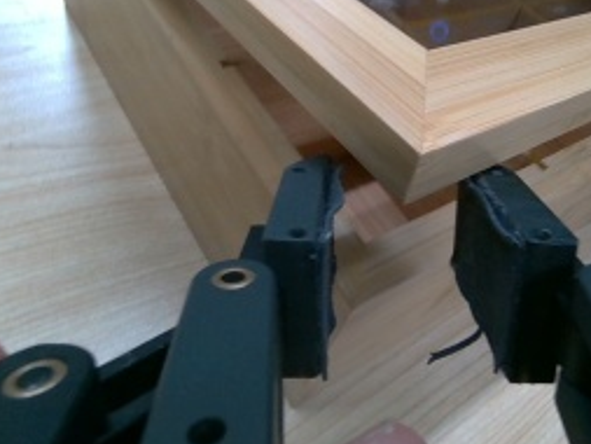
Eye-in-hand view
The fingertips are 8.7 centimetres off the table.
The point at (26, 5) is 0.0 centimetres above the table.
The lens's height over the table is 17.1 centimetres.
